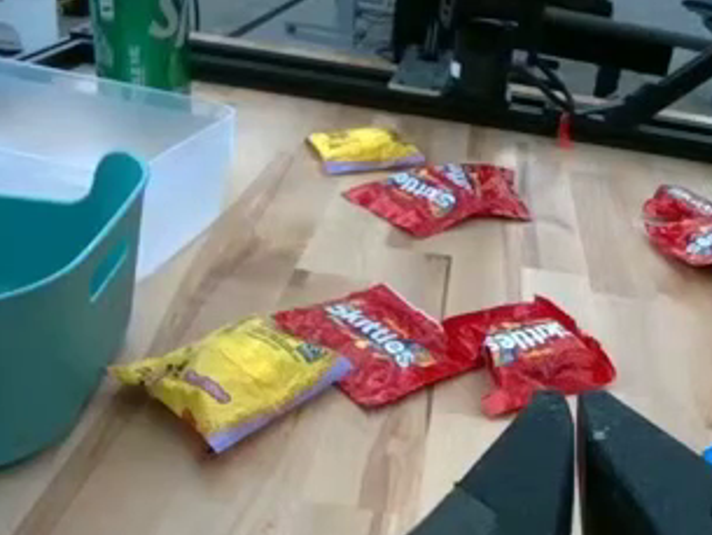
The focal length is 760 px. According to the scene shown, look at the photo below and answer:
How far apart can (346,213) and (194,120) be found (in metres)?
0.108

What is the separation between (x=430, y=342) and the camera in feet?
1.236

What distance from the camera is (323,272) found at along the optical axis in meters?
0.443

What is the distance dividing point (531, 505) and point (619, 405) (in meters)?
0.033

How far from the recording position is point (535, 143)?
684 mm

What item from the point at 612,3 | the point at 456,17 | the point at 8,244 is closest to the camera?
the point at 8,244

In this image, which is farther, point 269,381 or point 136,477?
point 269,381

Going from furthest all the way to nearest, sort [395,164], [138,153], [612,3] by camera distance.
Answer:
[612,3]
[395,164]
[138,153]

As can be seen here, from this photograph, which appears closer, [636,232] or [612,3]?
[636,232]

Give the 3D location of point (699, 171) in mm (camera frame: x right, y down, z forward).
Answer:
(319, -91, 665)

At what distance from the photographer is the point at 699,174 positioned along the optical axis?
659mm

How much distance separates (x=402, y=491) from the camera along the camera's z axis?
293mm

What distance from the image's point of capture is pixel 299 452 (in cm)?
31.1

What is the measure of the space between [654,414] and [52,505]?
9.94 inches

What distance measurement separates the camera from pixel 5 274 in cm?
38.9

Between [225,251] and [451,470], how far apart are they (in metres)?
0.210

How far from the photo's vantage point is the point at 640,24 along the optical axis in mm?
966

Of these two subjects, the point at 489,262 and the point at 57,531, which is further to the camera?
the point at 489,262

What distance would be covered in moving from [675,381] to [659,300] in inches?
3.46

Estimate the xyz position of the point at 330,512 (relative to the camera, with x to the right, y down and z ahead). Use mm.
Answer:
(-9, 90, 283)

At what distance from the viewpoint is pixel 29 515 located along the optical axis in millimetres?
279

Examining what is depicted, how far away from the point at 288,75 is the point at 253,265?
340 mm

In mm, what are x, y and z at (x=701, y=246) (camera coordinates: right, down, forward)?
(233, -15, 482)
